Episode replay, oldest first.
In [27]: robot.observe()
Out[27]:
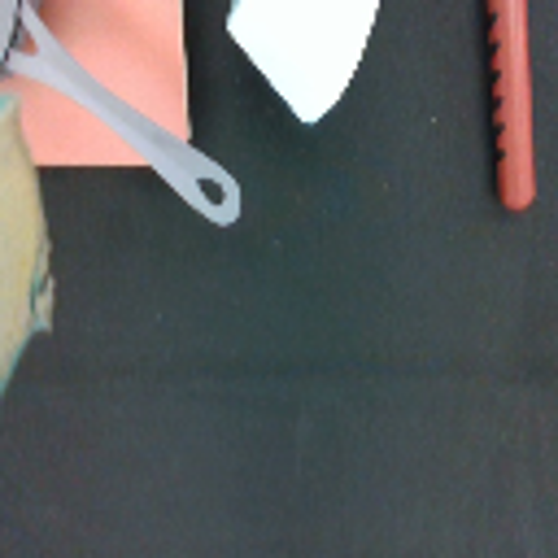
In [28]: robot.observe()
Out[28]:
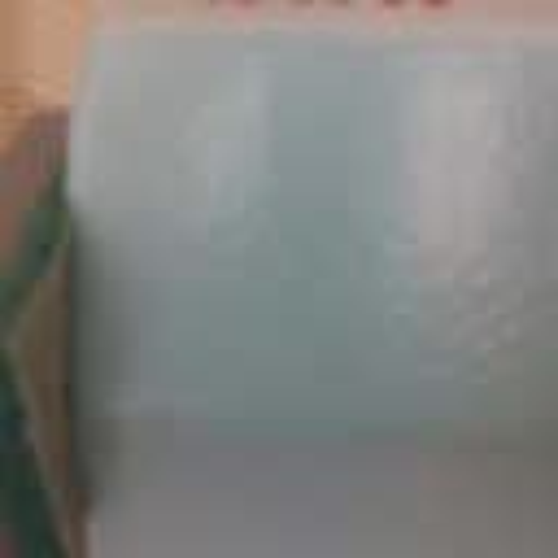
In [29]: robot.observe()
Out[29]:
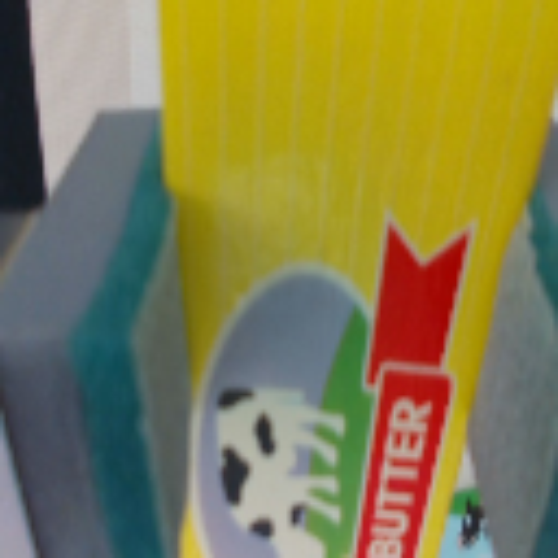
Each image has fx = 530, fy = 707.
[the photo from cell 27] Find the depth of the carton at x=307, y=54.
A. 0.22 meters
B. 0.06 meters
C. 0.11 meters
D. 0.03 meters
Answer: A
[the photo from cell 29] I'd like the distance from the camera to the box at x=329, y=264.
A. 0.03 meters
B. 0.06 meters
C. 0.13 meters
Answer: B
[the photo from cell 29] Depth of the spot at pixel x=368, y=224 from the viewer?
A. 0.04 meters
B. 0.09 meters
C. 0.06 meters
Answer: C
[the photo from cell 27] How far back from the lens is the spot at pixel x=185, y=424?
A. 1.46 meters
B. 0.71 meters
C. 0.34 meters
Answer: C
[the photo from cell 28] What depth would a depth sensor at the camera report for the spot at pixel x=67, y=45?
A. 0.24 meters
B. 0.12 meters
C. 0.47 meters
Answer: B
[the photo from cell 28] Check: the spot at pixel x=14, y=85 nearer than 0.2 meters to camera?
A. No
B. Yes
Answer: B
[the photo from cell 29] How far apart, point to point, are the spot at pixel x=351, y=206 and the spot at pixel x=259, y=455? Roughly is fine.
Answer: 0.03 meters
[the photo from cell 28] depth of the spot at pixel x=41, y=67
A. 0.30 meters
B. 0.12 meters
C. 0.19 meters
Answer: B
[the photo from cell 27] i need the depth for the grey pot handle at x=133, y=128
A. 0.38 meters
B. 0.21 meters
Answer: B
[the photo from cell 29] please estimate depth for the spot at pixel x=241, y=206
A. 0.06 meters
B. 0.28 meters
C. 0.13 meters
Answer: A
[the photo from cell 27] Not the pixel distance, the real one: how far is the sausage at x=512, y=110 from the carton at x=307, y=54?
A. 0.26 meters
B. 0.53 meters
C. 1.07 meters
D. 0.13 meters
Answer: D
